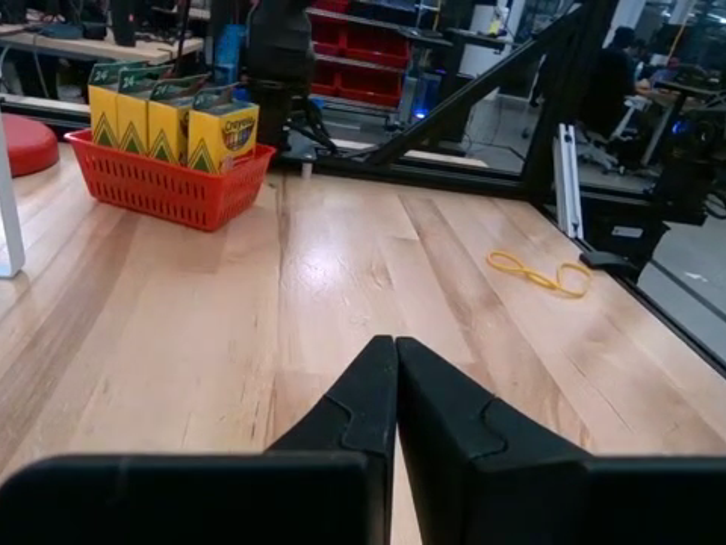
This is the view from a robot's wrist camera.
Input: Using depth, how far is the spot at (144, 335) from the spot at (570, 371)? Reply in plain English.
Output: The actual distance between the spot at (144, 335) and the spot at (570, 371) is close to 28.2 centimeters.
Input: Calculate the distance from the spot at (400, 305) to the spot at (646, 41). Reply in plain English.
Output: The spot at (400, 305) and the spot at (646, 41) sit about 430.1 centimeters from each other.
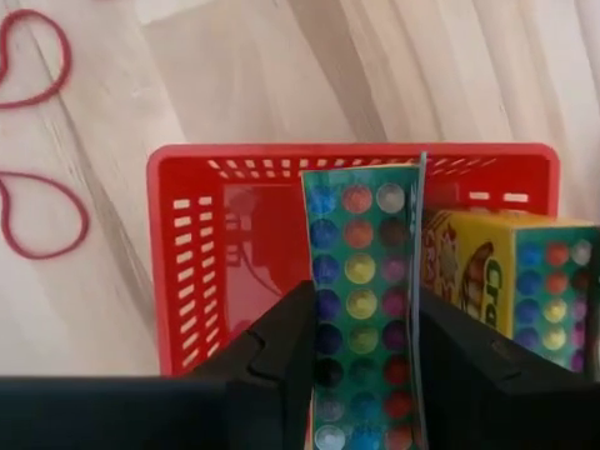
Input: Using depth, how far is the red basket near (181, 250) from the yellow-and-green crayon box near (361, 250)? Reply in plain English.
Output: The actual distance between the red basket near (181, 250) and the yellow-and-green crayon box near (361, 250) is close to 8.7 centimeters.
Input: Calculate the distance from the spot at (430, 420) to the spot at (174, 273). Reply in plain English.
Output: The spot at (430, 420) and the spot at (174, 273) sit about 10.5 centimeters from each other.
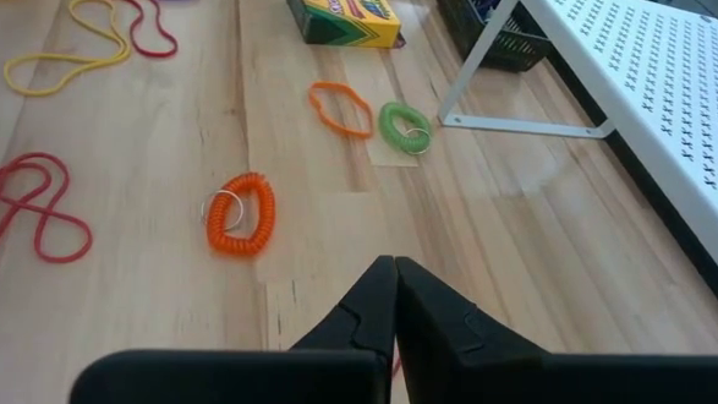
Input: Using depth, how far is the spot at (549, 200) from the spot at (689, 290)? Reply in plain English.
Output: The actual distance between the spot at (549, 200) and the spot at (689, 290) is close to 13.9 centimeters.
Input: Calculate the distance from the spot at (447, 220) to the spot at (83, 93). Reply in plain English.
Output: The spot at (447, 220) and the spot at (83, 93) sit about 27.2 centimeters from each other.
